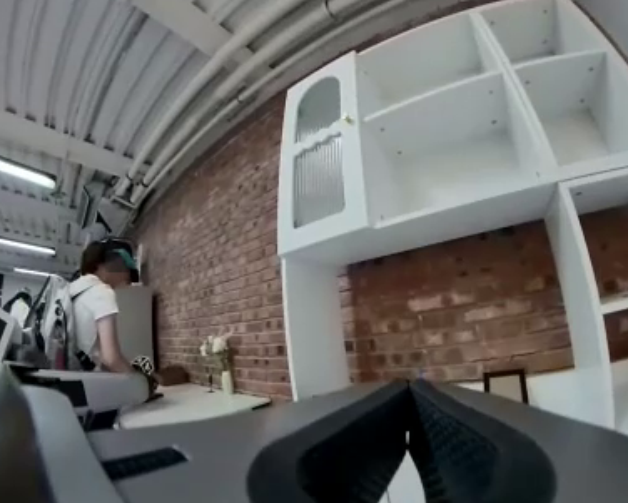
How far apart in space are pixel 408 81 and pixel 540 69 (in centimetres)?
48.3

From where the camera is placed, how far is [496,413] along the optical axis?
5.6 centimetres

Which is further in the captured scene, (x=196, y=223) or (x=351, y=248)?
(x=196, y=223)

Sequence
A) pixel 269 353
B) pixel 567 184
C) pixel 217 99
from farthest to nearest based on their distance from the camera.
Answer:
pixel 217 99
pixel 269 353
pixel 567 184

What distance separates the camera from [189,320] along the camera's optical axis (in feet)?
5.899

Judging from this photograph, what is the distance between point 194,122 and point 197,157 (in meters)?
0.482

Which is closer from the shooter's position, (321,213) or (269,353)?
(321,213)

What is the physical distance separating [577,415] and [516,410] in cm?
64.3

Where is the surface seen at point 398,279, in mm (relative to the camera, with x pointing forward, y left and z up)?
(806, -275, -96)

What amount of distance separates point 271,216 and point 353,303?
659mm

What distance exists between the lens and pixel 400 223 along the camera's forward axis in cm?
52.2

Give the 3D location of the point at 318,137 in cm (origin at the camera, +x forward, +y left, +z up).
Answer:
(72.3, 0.1, 32.9)

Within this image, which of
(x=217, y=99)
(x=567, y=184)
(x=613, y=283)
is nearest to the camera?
(x=567, y=184)

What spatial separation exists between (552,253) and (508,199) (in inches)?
11.95

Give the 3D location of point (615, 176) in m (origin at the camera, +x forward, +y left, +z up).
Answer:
(0.228, -0.515, 0.149)

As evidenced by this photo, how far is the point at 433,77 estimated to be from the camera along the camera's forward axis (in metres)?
0.729

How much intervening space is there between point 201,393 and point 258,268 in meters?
0.801

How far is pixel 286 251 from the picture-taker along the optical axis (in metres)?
0.712

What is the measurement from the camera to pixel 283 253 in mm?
721

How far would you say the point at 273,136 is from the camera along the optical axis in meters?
1.498

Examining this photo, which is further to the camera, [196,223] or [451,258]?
[196,223]

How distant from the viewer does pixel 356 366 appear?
2.831 feet

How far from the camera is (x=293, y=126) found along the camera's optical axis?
32.47 inches
